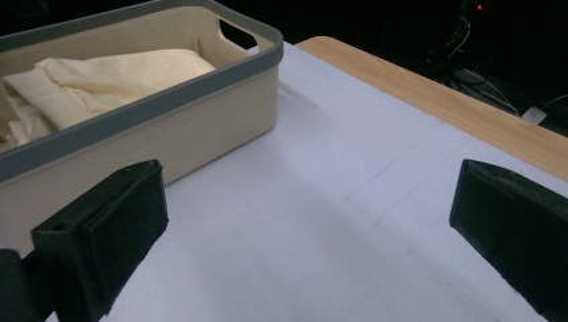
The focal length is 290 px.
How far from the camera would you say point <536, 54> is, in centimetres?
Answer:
134.9
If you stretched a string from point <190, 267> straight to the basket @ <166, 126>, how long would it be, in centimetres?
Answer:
10.2
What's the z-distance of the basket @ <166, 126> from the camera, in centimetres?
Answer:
21.4
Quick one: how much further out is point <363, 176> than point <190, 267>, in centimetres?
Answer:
5.5
